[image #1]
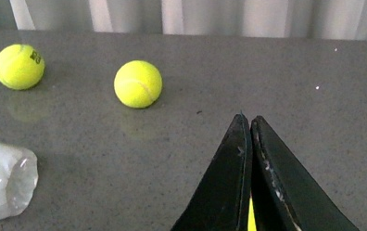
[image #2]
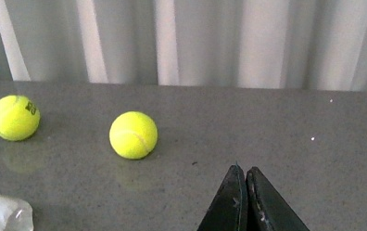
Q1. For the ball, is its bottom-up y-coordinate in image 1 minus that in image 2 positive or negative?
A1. positive

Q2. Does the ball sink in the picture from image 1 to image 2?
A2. yes

